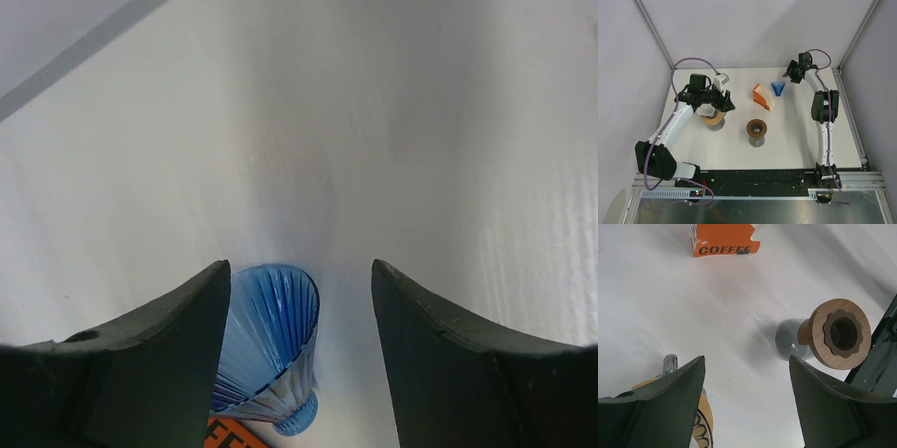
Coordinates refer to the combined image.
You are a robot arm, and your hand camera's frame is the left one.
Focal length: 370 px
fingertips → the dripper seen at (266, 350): 0.092 m
